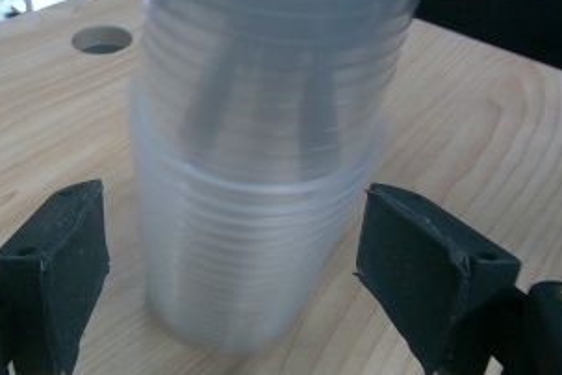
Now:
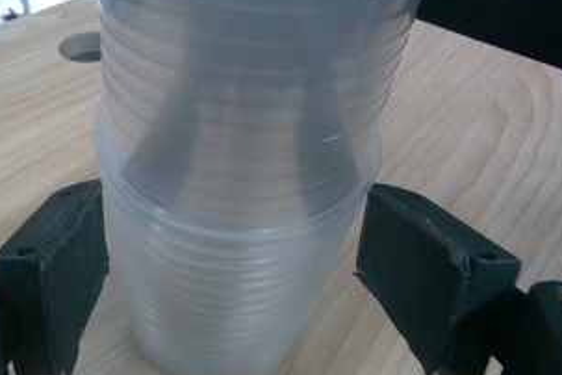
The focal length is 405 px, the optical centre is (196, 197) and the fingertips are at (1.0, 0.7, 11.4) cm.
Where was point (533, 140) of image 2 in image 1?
[525, 133]
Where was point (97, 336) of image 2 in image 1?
[114, 306]
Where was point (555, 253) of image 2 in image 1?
[544, 236]
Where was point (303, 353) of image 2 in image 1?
[309, 321]
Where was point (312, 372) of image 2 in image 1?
[317, 338]
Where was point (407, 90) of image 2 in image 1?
[407, 83]
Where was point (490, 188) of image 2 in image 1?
[484, 176]
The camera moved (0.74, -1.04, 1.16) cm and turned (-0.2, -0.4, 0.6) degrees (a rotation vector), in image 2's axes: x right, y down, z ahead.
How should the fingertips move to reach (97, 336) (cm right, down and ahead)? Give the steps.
In image 1: (114, 306)
Lens distortion: small
Corrected for the turn = (114, 306) rotated by (0.2, 0.4, -0.6) degrees = (118, 305)
Parallax in y = 305 - 336 = -31 px
Pixels from centre = 305 - 197 = 108 px
Depth = (focal length × move down - pixels from centre × move ahead) / parallax = (405 × (-1.04) - 108 × 1.16) / (-31) = (-421.2 - 125.28) / (-31) = -546.48 / (-31) = 17.6 cm
Right of the camera = (x - centre x) × depth / focal length = (97 - 196) × 17.6 / 405 = -4.3 cm
Down from the camera = (y - centre y) × depth / focal length = (336 - 197) × 17.6 / 405 = 6.0 cm
Offset = (right, down, depth) - fingertips = (-4.3, 6.0, 17.6) - (1.0, 0.7, 11.4) = (-5.3, 5.3, 6.2) cm
Between the fingers? no
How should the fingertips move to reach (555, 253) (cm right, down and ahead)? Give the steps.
In image 1: (544, 236)
Lens distortion: small
Corrected for the turn = (544, 236) rotated by (0.2, 0.4, -0.6) degrees = (549, 231)
Parallax in y = 231 - 253 = -22 px
Pixels from centre = 231 - 197 = 34 px
Depth = (focal length × move down - pixels from centre × move ahead) / parallax = (405 × (-1.04) - 34 × 1.16) / (-22) = (-421.2 - 39.44) / (-22) = -460.64 / (-22) = 20.9 cm
Right of the camera ≈ 18.8 cm
Down from the camera ≈ 2.9 cm
Offset = (right, down, depth) - fingertips = (18.8, 2.9, 20.9) - (1.0, 0.7, 11.4) = (17.8, 2.2, 9.5) cm
Between the fingers? no
